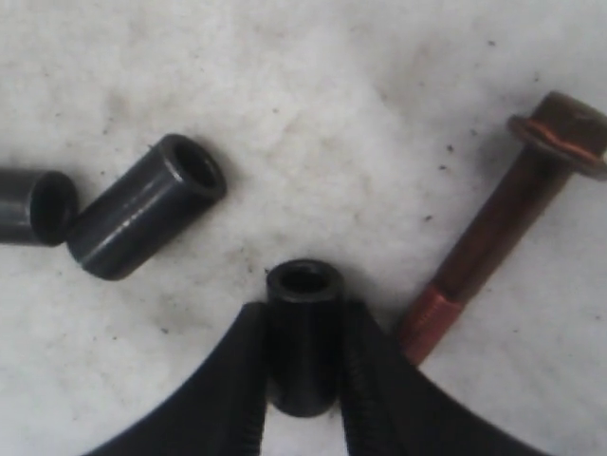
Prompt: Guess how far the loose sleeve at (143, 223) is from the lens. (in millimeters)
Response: 99 mm

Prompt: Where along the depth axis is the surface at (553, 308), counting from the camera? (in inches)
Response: 4.5 in

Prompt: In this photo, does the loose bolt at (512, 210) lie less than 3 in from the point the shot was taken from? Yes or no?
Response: No

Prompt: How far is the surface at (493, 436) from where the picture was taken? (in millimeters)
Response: 64 mm

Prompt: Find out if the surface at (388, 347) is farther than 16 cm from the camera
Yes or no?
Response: No

